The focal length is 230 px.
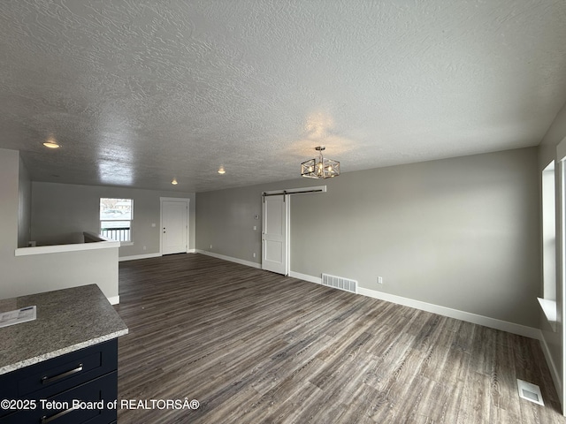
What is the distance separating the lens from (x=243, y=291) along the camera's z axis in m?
4.56

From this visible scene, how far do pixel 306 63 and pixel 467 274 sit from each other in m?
3.67

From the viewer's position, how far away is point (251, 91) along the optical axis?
1540 mm

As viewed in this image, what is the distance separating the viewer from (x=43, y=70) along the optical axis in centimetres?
129

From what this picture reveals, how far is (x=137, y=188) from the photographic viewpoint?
7.48 meters

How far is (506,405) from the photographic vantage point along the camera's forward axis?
6.23 ft

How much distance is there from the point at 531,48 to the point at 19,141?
4469 millimetres

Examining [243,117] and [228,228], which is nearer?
[243,117]

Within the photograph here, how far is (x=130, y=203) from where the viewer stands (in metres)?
7.55

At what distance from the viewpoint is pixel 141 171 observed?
452cm

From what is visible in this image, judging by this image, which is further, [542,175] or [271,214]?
[271,214]

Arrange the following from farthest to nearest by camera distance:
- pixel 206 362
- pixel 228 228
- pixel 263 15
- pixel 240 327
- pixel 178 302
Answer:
pixel 228 228 → pixel 178 302 → pixel 240 327 → pixel 206 362 → pixel 263 15

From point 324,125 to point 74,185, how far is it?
7.78 meters

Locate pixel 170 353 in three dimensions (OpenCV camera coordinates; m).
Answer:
(-1.25, 1.57, 2.52)

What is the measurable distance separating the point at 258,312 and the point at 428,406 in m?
2.34

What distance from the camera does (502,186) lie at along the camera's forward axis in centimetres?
305

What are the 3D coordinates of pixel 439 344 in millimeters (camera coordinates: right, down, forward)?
(1911, 1610, 2773)

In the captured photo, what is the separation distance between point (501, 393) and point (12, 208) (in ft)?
18.6

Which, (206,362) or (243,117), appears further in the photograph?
(206,362)

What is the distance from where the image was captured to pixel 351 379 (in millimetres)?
2164

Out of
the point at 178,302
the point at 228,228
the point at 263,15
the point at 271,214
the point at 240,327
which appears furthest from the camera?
the point at 228,228

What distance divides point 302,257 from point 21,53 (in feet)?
16.4

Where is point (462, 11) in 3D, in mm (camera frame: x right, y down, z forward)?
(731, -817, 925)
